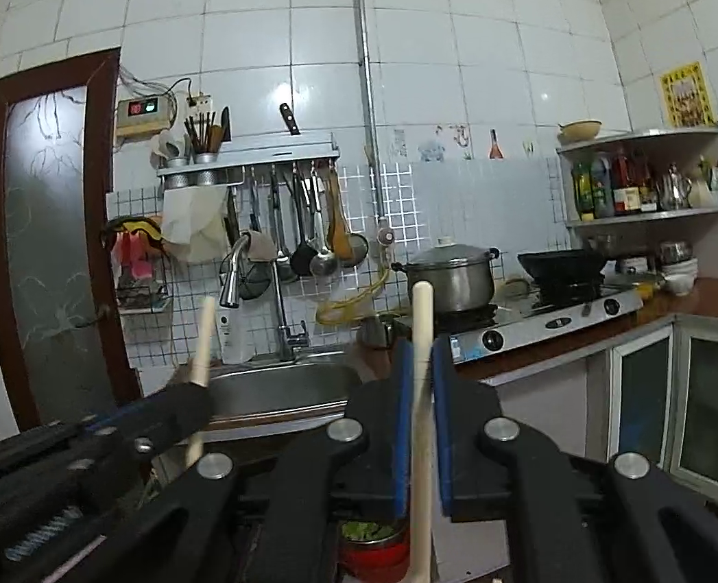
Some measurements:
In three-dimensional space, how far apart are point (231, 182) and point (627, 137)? Roughly 1.421 metres.
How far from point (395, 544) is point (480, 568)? Around 0.300 metres, point to point.
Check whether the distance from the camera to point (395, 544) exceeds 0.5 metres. yes
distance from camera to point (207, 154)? Depth: 1.199 metres.
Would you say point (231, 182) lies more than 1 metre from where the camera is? yes
